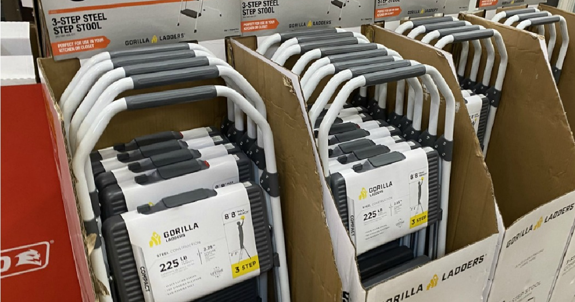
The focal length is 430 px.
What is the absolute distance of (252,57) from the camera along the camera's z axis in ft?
3.70

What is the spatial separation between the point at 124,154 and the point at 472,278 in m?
0.94

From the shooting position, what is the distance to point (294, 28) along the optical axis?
1419mm

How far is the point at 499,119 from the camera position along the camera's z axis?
168 centimetres

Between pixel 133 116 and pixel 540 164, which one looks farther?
pixel 540 164

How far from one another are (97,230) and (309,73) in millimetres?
661

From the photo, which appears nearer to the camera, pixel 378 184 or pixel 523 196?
pixel 378 184

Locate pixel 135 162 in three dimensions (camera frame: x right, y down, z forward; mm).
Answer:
(-367, 28, 1042)

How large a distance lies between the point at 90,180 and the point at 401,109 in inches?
37.1

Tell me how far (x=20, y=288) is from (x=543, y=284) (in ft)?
5.51

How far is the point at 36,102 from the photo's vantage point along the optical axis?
1.19m

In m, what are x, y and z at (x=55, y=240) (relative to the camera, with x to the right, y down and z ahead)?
(-0.73, 0.28, 1.36)

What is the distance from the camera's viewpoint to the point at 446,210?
1.29 metres

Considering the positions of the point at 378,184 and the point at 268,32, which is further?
the point at 268,32

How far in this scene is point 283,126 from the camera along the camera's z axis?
3.44 feet

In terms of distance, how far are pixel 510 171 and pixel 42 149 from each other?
1.64 metres

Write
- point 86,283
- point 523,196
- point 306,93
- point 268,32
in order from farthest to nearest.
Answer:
1. point 523,196
2. point 268,32
3. point 306,93
4. point 86,283

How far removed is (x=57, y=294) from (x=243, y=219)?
0.85m

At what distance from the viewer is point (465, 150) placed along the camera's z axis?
1.25 m

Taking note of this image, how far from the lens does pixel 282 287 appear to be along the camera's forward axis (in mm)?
1138

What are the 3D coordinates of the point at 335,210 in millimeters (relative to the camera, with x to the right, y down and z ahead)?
(106, 130, 948)

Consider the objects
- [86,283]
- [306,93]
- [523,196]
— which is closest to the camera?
[86,283]

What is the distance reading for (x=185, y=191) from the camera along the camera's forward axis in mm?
1007
